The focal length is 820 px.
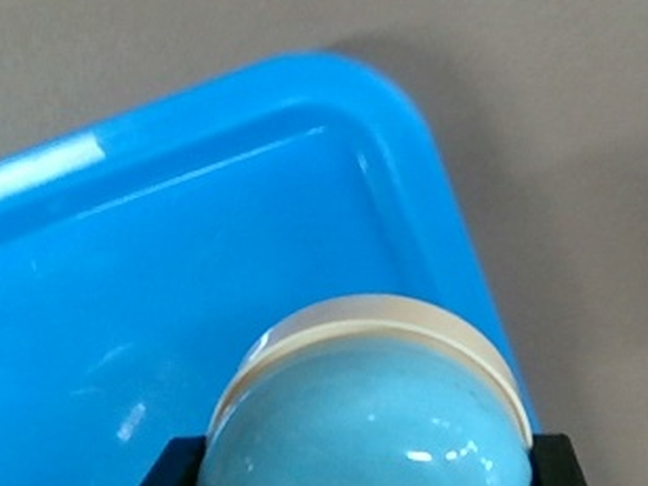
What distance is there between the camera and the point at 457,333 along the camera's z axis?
0.147 metres

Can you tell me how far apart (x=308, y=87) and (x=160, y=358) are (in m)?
0.109

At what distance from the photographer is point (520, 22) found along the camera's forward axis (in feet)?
0.779

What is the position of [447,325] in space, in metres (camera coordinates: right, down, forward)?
(0.023, 0.015, 0.149)

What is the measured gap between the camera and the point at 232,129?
0.227 meters

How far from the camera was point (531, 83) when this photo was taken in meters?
0.242

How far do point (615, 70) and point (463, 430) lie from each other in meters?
0.153

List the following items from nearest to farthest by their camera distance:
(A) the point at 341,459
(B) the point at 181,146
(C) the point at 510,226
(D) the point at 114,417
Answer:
(A) the point at 341,459 < (B) the point at 181,146 < (C) the point at 510,226 < (D) the point at 114,417

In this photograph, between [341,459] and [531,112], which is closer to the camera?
[341,459]

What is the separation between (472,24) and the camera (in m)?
0.239

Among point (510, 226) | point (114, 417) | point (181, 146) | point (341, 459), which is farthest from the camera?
point (114, 417)

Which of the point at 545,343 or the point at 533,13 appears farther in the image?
the point at 545,343

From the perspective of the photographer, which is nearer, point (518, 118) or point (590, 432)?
point (518, 118)

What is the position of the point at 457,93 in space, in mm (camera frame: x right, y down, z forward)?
(41, -46, 246)

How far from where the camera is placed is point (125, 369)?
0.279 meters

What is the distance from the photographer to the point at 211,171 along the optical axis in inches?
10.14

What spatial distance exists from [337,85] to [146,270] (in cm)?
9.4

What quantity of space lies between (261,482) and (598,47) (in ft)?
0.562

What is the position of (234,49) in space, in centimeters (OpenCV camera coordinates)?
(-2.7, -6.0, 25.1)

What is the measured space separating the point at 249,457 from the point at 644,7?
7.10 inches

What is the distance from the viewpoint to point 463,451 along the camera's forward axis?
126mm

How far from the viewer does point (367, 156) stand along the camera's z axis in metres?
0.240

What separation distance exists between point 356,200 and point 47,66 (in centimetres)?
10.5
